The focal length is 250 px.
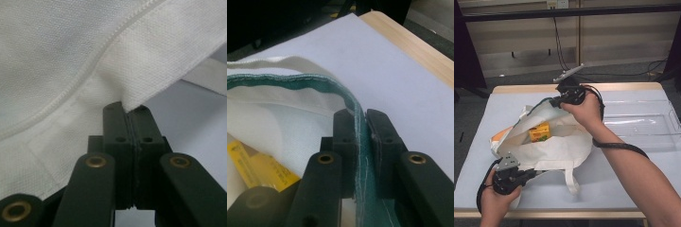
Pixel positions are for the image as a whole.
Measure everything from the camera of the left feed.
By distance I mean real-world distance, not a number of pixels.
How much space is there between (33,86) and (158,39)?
2.38 inches

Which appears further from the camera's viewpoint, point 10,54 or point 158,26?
point 10,54

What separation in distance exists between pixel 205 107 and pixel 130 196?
0.122 m

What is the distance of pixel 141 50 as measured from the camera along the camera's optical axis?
91 millimetres

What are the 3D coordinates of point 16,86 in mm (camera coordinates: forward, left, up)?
(114, 46, 13)

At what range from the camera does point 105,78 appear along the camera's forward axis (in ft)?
0.330

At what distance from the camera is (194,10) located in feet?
0.293

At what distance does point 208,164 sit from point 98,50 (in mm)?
109

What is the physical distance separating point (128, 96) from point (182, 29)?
0.103 feet

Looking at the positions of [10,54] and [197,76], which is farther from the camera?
[197,76]

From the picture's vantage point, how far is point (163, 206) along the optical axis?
0.228 ft

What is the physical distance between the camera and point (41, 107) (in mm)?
115

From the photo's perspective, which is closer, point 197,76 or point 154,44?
point 154,44

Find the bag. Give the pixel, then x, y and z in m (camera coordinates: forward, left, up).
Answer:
[127,93], at (0.096, -0.005, 0.008)

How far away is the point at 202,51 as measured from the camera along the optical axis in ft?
0.298

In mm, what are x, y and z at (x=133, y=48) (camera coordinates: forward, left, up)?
(92, -8, 24)

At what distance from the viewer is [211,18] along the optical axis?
0.091 meters

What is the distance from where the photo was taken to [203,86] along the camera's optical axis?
7.59 inches
